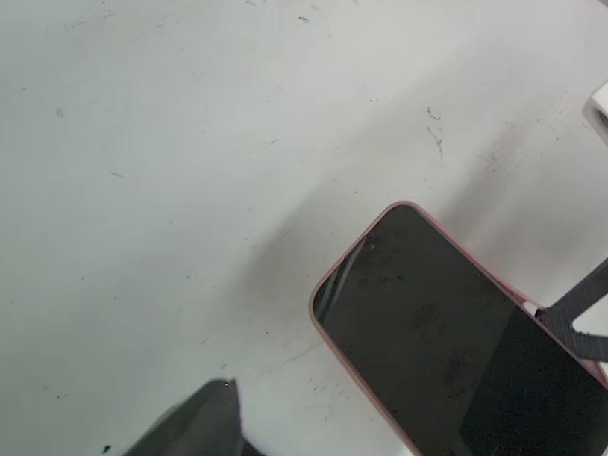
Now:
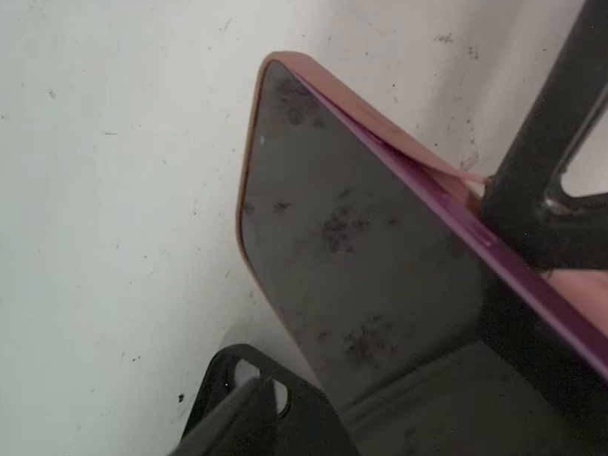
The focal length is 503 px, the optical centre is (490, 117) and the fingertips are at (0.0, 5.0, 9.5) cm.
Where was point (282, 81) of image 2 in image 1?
[403, 218]
